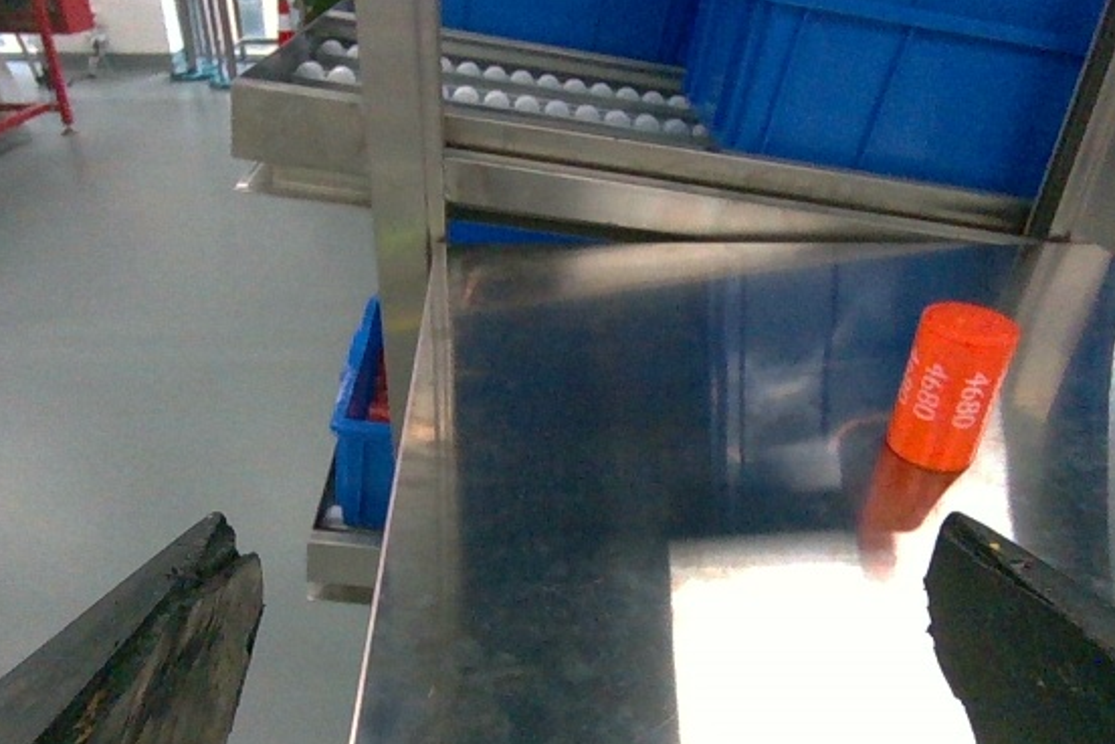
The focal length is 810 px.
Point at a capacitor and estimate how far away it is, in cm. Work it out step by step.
Pixel: (950, 385)
Edges: (923, 467), (977, 304)
Span in pixels = sqrt((977 - 923)^2 + (467 - 304)^2) = 172 px
Actual span: about 9.5 cm
Distance = focal length * actual span / span in pixels = 810 * 9.5 / 172 = 44.7 cm
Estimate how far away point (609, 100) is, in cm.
105.4
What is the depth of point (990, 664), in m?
0.09
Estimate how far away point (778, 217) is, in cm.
75.9
